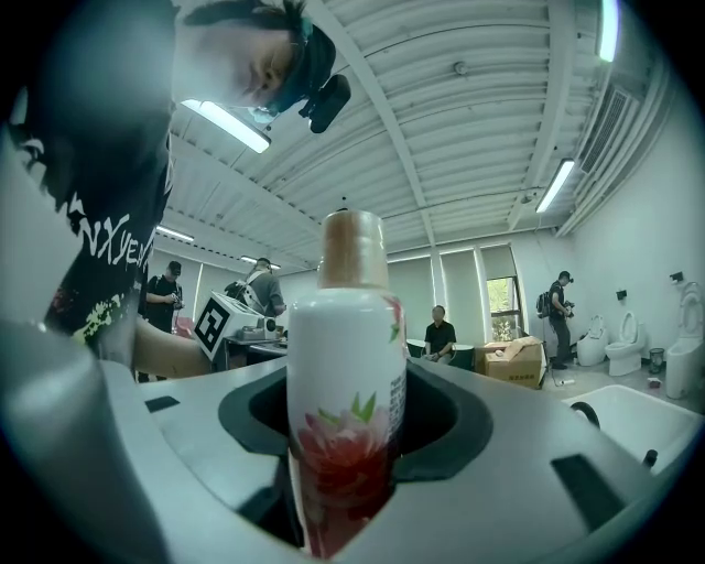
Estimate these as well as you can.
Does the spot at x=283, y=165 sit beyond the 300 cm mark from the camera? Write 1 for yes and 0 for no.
0
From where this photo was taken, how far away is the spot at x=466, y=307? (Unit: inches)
Close to 131.4 in.
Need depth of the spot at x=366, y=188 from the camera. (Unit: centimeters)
I'd say 238.1 cm.
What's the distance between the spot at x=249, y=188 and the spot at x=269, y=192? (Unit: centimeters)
They're about 32.5 cm apart.
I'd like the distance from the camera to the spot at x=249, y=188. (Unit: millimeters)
Depth: 2099 mm.
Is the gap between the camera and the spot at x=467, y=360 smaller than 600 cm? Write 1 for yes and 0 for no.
1
